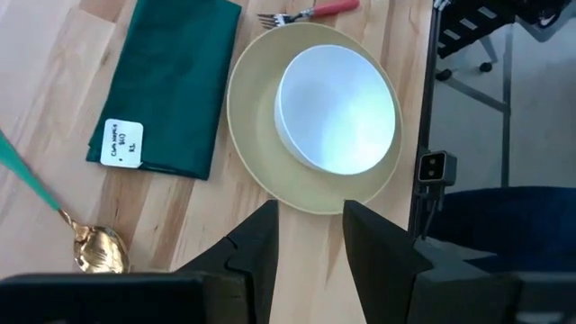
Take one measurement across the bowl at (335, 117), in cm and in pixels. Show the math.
Physical span ~ 15.6 cm
Opposite edges: (322, 169), (350, 49)
Apparent span = sqrt((350 - 322)**2 + (169 - 49)**2) = 123 px
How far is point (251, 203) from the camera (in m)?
0.355
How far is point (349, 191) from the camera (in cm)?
39.0
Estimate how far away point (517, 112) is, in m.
2.047
